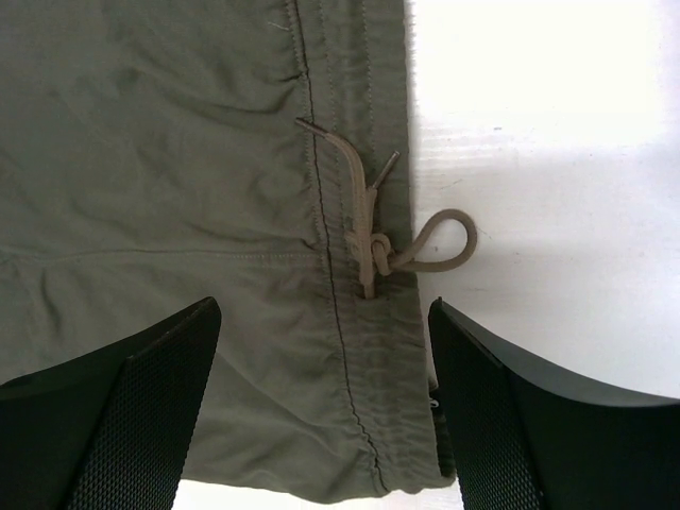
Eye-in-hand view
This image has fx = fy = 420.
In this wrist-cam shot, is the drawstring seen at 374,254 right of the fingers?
Yes

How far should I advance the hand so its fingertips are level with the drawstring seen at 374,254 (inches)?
The drawstring seen at 374,254 is 2.3 inches ahead.

